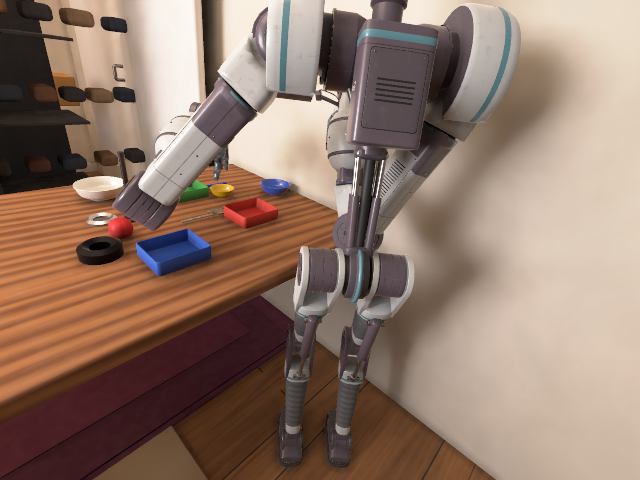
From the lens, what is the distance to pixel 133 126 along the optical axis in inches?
92.59

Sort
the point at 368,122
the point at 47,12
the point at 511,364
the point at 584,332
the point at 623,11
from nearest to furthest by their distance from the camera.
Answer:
the point at 368,122 → the point at 623,11 → the point at 584,332 → the point at 511,364 → the point at 47,12

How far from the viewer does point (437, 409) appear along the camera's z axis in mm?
1341

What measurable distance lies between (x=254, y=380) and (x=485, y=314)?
1.046 metres

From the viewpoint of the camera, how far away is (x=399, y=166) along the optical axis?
2.593ft

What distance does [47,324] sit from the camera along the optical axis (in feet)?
2.211

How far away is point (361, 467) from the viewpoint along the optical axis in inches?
48.31

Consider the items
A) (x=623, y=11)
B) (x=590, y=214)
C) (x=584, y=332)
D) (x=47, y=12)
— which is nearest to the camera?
(x=623, y=11)

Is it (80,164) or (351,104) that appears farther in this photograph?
(80,164)

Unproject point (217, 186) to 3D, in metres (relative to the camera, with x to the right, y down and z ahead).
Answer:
(-0.453, -0.237, 1.417)

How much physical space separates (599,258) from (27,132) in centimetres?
291.2

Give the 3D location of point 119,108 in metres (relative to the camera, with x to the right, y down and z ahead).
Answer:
(-1.522, -0.998, 2.433)

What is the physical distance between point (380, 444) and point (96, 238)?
128.6 cm

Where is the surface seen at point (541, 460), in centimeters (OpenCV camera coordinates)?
(76.1, 75.7, 110.1)

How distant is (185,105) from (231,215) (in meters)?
0.900

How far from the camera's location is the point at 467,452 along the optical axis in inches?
51.18

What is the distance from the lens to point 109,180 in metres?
1.295

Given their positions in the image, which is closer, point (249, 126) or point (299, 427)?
point (299, 427)

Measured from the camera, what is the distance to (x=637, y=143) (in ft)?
2.410

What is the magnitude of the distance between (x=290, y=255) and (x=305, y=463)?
0.820 metres

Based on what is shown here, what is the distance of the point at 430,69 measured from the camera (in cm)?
57.7

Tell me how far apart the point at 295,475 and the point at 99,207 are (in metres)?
1.215
